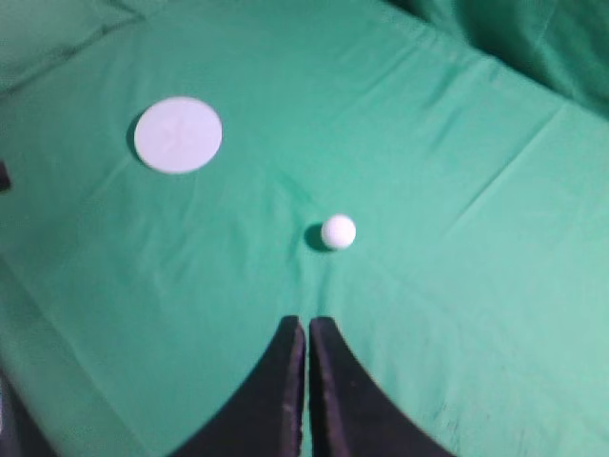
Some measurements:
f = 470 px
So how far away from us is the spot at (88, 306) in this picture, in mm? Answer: ~554 mm
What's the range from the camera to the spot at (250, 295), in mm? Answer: ~549 mm
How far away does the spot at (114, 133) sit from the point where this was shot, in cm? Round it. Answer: ~69 cm
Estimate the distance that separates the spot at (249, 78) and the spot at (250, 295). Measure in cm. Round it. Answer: ~35 cm
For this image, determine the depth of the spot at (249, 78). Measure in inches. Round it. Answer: ~29 in
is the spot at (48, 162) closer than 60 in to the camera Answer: yes
